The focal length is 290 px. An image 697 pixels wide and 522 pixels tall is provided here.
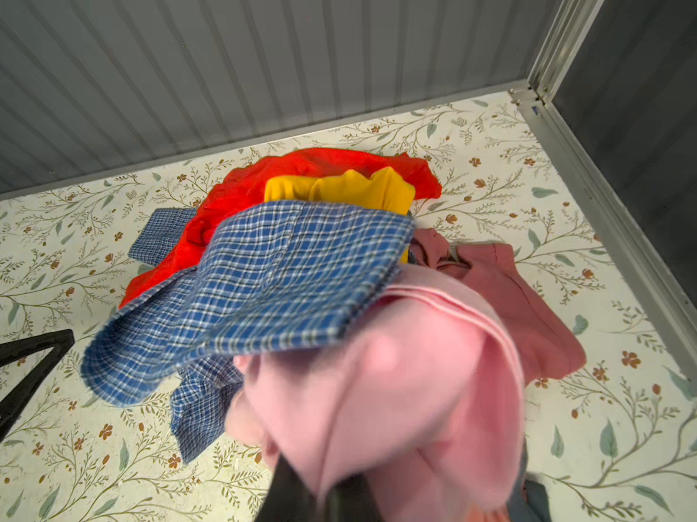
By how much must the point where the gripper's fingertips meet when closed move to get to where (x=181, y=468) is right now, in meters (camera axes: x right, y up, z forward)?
(-0.181, -0.174, 0.228)

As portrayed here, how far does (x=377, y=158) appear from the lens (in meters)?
0.433

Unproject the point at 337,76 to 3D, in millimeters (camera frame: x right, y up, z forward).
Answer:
(-21, 301, 504)

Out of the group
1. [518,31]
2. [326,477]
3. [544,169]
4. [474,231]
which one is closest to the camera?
[326,477]

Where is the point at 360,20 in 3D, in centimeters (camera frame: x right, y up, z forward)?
(1.6, 34.1, 43.8)

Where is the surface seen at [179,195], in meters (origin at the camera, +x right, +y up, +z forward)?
(-0.309, 0.112, 0.503)

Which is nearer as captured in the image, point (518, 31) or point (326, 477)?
point (326, 477)

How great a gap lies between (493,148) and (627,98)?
165mm

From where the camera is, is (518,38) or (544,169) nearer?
(544,169)

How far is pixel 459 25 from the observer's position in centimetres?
47.0

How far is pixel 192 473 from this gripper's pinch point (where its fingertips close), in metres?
0.330

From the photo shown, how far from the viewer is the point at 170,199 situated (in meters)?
0.501

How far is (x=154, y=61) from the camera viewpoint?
0.432 metres

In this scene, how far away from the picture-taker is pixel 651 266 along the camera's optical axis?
1.367 ft

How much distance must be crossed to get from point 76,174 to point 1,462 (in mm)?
509

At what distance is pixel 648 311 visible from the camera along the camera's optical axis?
379 millimetres

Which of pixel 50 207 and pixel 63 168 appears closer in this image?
pixel 50 207

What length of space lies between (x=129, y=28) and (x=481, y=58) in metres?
0.559

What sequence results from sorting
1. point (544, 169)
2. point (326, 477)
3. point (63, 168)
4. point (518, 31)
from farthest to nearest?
1. point (63, 168)
2. point (518, 31)
3. point (544, 169)
4. point (326, 477)

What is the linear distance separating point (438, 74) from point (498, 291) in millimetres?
410

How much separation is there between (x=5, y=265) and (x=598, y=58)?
3.374ft

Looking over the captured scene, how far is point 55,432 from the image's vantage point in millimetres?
347

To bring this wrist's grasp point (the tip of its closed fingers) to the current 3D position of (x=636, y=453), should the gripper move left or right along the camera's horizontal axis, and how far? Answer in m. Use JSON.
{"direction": "right", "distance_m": 0.278}

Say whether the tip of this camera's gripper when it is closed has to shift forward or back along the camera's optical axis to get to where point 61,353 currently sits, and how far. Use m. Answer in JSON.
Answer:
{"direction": "forward", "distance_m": 0.131}

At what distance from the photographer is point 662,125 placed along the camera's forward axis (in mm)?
396

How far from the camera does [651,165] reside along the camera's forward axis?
0.419m

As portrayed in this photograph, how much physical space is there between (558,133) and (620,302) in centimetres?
27.8
